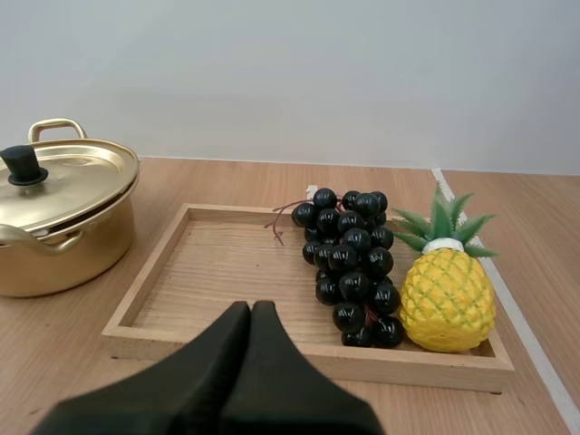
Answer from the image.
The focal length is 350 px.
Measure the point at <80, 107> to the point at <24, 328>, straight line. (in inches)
13
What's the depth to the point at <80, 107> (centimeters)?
46
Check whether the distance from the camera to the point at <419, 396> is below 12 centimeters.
no
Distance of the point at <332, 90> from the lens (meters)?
0.42
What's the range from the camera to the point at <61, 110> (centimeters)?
47
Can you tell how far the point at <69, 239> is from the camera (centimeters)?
26
